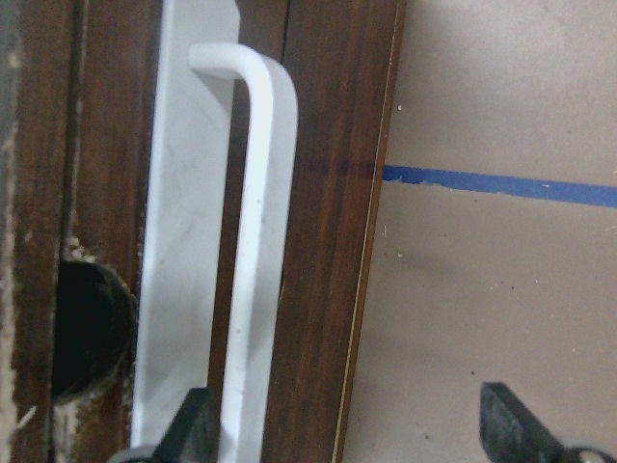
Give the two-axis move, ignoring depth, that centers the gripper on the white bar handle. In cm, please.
2.2 centimetres to the left; 9.0 centimetres up
